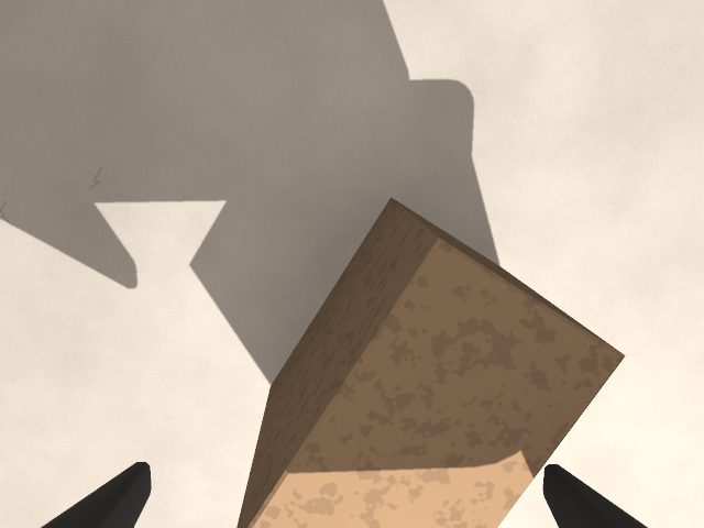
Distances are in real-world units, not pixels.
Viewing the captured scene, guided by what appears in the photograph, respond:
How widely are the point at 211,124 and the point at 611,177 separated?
0.141 metres

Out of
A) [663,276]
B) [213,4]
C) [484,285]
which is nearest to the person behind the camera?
[484,285]

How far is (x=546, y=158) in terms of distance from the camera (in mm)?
204

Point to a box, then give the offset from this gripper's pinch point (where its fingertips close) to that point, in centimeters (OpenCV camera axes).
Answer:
[420, 391], offset (1.6, -2.7, -2.4)

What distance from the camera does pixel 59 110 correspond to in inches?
7.66

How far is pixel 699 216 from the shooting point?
0.692ft

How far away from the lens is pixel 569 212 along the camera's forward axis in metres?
0.209

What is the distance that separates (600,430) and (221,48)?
199mm

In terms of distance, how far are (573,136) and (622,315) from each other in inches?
2.73

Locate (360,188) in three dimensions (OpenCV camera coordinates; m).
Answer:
(0.003, -0.026, 0.204)

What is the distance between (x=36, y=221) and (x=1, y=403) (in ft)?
0.231

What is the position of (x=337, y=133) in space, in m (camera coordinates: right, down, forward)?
(-0.005, -0.045, 0.200)

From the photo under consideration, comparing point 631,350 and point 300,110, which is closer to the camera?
point 300,110

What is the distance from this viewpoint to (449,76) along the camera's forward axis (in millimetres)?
197

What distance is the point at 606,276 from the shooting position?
21.4 centimetres

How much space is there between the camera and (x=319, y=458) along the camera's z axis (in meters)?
0.124

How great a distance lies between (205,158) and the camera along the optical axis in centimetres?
20.0
